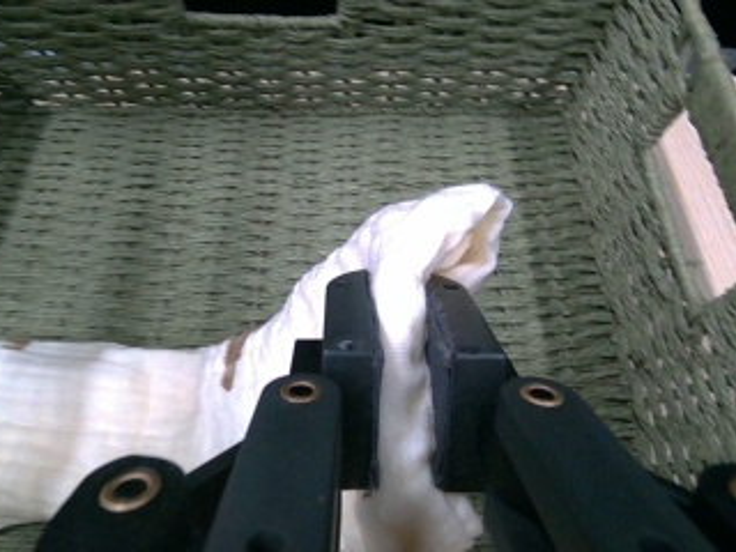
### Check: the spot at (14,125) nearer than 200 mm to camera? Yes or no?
No.

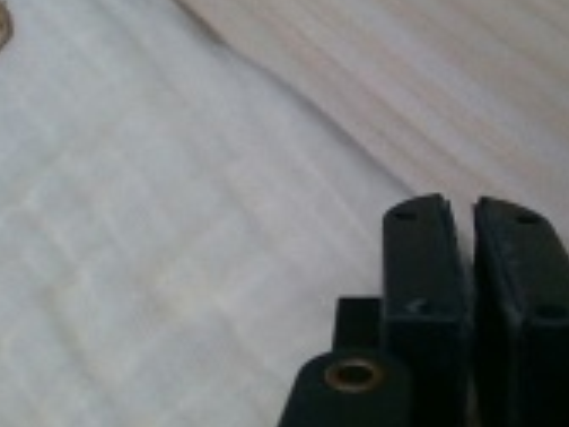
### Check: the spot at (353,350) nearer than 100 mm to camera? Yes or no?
Yes.

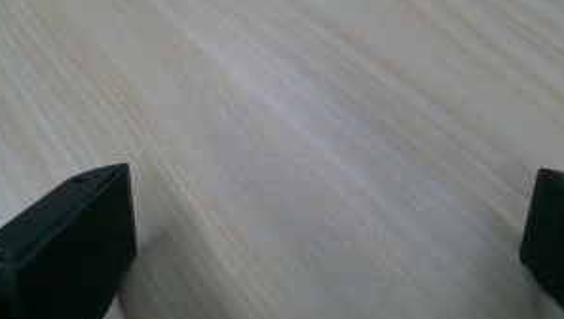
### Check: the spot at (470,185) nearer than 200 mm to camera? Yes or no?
Yes.

